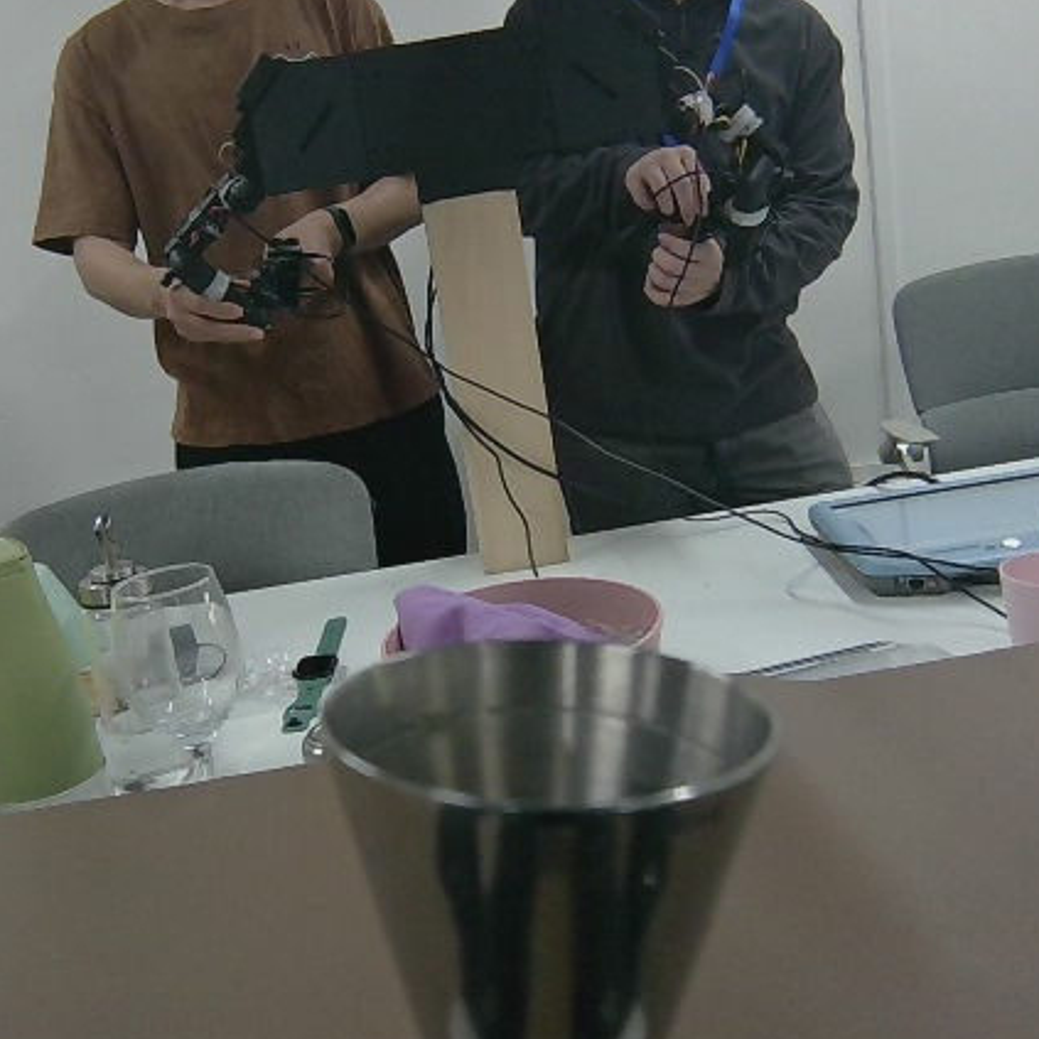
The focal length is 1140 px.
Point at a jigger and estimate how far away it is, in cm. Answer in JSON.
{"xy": [622, 819], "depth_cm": 15.8}
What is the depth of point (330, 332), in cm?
155.8
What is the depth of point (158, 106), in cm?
153.6
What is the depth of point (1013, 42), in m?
2.407
